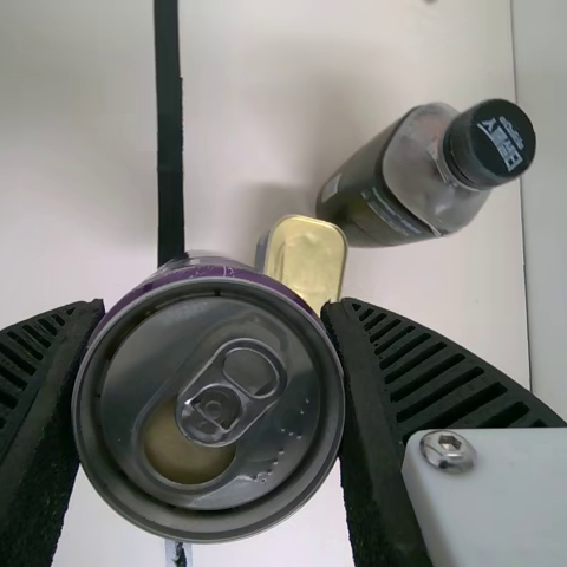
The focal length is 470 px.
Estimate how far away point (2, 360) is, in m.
0.089
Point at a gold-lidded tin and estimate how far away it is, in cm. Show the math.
Position in the image: (302, 251)
Edges: (272, 228), (342, 281)
Apparent span = √((342 − 272)² + (281 − 228)²) = 88 px
Actual span ≈ 6.0 cm
Depth = focal length × actual span ÷ apparent span = 470 × 6.0 ÷ 88 = 32.0 cm
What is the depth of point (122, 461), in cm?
9.4
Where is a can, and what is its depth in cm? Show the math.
Position in the image: (208, 392)
Edges: (148, 529), (273, 279)
Apparent span = √((273 − 148)² + (529 − 279)²) = 280 px
Actual span ≈ 5.7 cm
Depth = focal length × actual span ÷ apparent span = 470 × 5.7 ÷ 280 = 9.6 cm
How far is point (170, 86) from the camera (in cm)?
34.7
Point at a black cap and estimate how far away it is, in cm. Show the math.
Position in the image: (489, 141)
Edges: (449, 164), (531, 123)
Apparent span = √((531 − 449)² + (164 − 123)²) = 92 px
Actual span ≈ 4.2 cm
Depth = focal length × actual span ÷ apparent span = 470 × 4.2 ÷ 92 = 21.5 cm
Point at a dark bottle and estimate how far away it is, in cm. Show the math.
Position in the image: (421, 180)
Edges: (387, 128), (470, 218)
Apparent span = √((470 − 387)² + (218 − 128)²) = 122 px
Actual span ≈ 6.8 cm
Depth = focal length × actual span ÷ apparent span = 470 × 6.8 ÷ 122 = 26.2 cm
